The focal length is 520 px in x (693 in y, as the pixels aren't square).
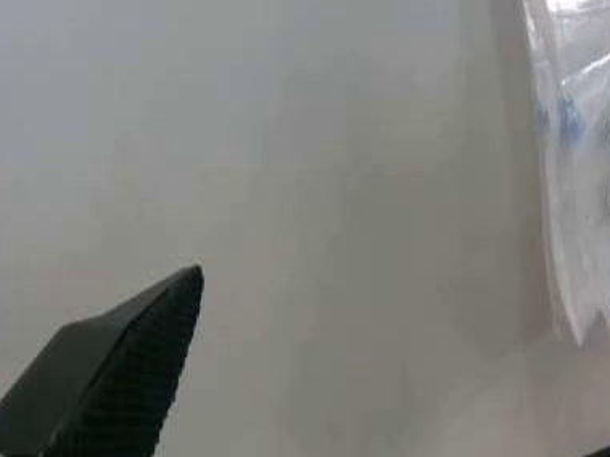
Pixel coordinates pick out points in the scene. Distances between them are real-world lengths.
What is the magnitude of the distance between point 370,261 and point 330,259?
3.8cm

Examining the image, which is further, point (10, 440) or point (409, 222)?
point (409, 222)

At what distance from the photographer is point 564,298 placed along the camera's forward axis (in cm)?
39.8

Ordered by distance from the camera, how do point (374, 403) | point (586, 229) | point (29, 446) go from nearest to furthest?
point (29, 446) → point (586, 229) → point (374, 403)

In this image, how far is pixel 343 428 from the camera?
524mm

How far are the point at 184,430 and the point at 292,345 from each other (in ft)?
0.41

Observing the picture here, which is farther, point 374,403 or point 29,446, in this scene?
point 374,403

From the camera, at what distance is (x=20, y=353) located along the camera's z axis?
49.3 cm

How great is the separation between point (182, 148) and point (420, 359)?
267 millimetres

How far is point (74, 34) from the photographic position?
434 mm

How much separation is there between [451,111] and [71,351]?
41.2 centimetres

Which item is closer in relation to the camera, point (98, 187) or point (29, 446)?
point (29, 446)

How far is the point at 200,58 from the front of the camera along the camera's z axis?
441 millimetres

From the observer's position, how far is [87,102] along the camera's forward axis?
1.463 feet

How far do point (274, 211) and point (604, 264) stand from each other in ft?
0.94

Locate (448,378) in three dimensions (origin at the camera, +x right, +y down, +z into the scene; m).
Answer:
(0.147, 0.115, 0.517)

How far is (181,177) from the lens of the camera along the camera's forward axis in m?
0.46

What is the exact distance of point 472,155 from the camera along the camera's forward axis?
1.531 feet

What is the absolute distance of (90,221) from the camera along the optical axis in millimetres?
468

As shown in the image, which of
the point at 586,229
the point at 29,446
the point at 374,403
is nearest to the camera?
the point at 29,446

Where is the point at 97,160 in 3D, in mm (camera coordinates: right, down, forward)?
(-168, -41, 457)

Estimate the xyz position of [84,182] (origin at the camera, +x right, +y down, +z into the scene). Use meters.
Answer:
(-0.180, -0.027, 0.461)

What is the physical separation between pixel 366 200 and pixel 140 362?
15.13 inches
